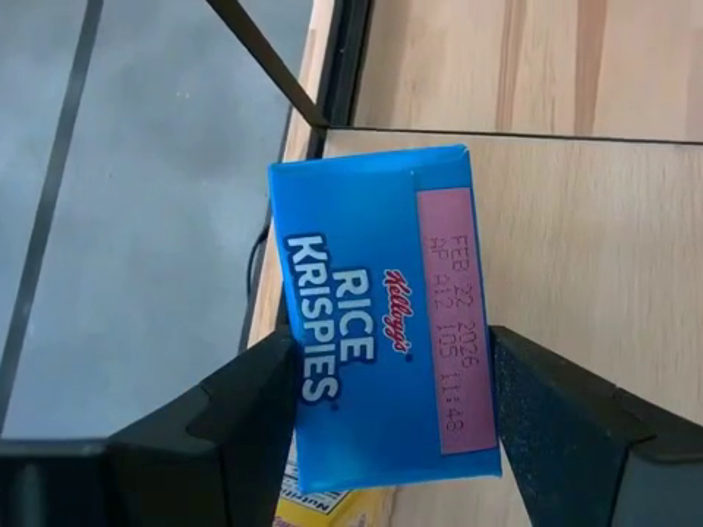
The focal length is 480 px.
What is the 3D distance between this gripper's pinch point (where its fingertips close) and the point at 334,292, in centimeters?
2.4

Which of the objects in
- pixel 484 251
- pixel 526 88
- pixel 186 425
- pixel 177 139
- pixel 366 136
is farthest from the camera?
pixel 177 139

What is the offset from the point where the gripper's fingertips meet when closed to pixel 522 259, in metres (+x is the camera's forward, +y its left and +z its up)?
(0.105, -0.066, 0.022)

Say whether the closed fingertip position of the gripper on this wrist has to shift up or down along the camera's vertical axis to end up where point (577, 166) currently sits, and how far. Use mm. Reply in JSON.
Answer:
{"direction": "up", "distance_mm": 64}

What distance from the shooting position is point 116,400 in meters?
1.335

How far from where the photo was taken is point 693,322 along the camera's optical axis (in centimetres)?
19.1

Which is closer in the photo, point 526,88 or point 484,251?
point 484,251

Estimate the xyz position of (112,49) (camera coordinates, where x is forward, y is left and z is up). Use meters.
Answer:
(1.559, 0.786, 0.705)

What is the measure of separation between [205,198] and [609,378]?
4.242ft

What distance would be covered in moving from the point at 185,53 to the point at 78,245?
0.678 m

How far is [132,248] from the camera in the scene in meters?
1.404

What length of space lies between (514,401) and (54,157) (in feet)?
5.967

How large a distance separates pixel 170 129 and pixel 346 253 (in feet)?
4.912

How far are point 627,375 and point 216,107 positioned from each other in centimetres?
139.9

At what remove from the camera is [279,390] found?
0.084 m

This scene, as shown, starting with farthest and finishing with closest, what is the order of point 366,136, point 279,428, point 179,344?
point 179,344 → point 366,136 → point 279,428

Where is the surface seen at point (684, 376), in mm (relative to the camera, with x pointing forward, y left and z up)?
(189, -135, -46)

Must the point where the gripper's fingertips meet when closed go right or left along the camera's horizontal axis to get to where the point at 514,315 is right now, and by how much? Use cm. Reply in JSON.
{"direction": "right", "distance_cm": 6.2}

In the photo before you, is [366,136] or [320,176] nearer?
[320,176]

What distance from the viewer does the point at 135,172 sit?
1.448 metres

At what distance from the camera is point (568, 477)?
0.073 metres

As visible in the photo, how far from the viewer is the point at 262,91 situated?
1355mm

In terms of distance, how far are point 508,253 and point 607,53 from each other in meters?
0.141

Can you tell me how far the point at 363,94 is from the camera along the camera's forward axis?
303mm

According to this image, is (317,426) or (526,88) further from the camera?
(526,88)

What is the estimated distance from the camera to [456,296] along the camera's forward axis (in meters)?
0.096

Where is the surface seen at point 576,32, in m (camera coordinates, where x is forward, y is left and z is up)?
(0.269, -0.129, 0.132)
